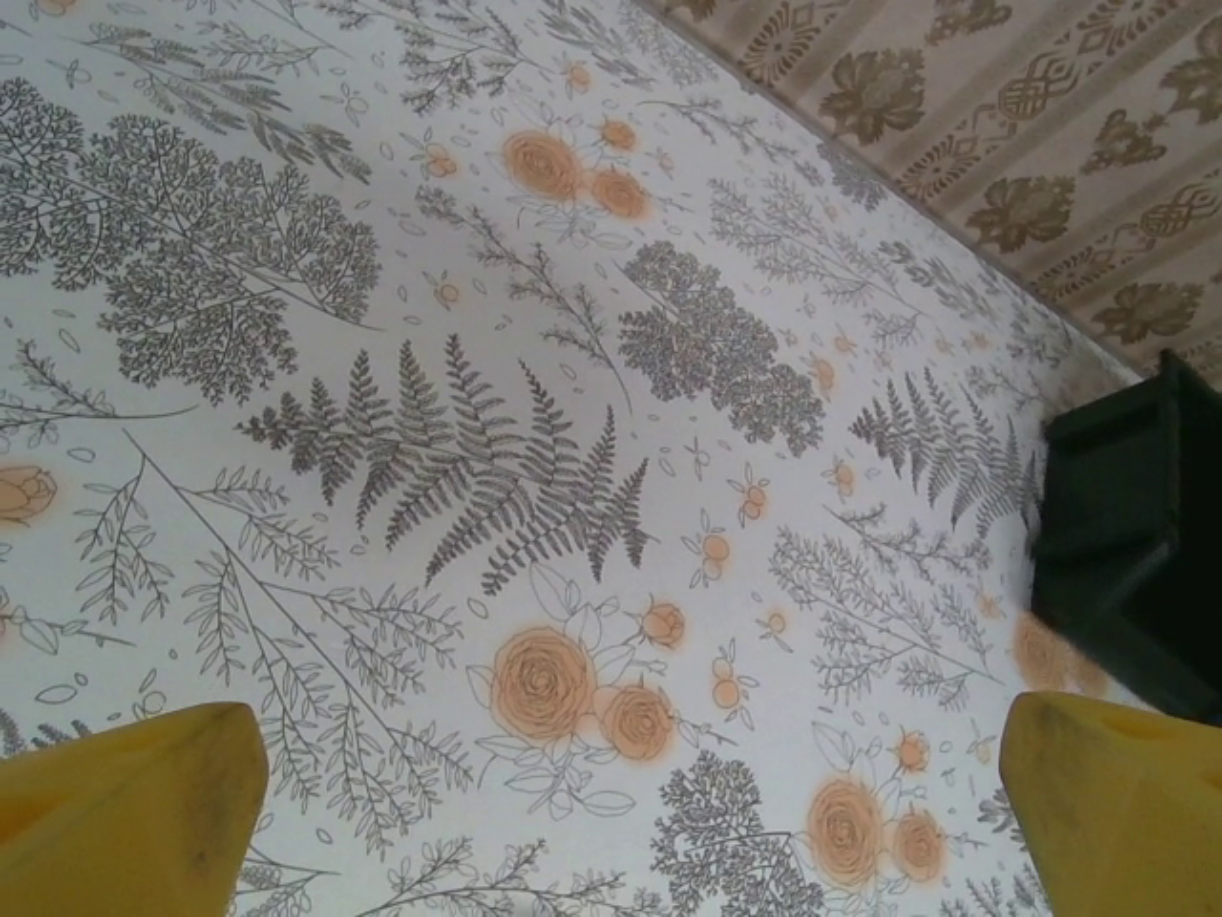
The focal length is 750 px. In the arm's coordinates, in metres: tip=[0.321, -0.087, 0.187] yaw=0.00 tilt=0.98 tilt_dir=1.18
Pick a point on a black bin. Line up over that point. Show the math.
Black bin: pixel (1127, 553)
Spot straight below the gripper: (360, 769)
Gap right in the image ≈ 0.344 m
Gap up in the image ≈ 0.097 m
Image right, in the arm's axes = (cos(yaw), sin(yaw)) = (cos(0.00), sin(0.00)) = (1.000, 0.000)
Image up, in the arm's axes = (-sin(yaw), cos(yaw)) = (0.000, 1.000)
Move = gap right * image right + gap up * image up = 0.344 * (1.000, 0.000) + 0.097 * (0.000, 1.000) = (0.344, 0.097) m
Target = tip + move = (0.321, -0.087) + (0.344, 0.097) = (0.665, 0.010) m
Length of the move = sqrt(0.344^2 + 0.097^2) = 0.357 m
Lined up before moving (within 0.02 m)? 0.357 >= 0.02, so no
